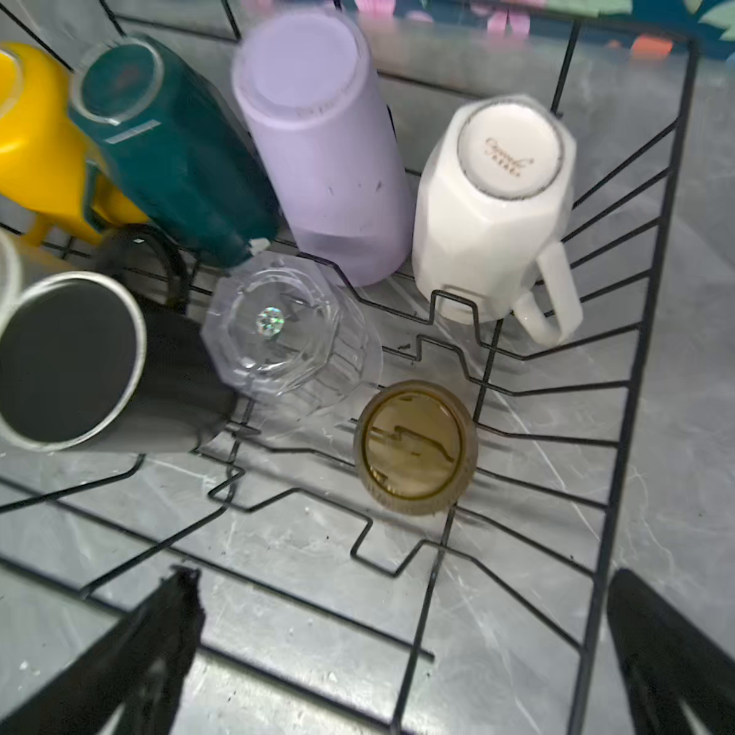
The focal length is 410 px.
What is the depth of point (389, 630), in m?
0.27
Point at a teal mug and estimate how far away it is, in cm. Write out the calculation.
Position in the image: (179, 159)
Endpoints: (123, 192), (226, 106)
Size in pixels = √((226 − 123)² + (192 − 106)²) = 134 px
Actual size ≈ 7.1 cm
Depth = focal length × actual size / size in pixels = 410 × 7.1 / 134 = 21.7 cm
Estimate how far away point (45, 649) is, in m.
0.28
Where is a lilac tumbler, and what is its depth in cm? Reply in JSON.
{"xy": [305, 75], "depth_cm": 16.9}
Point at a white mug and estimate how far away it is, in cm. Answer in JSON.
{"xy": [497, 177], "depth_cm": 17.6}
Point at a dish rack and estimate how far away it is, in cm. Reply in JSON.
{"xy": [489, 358], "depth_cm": 28.4}
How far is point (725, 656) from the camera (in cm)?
6.4
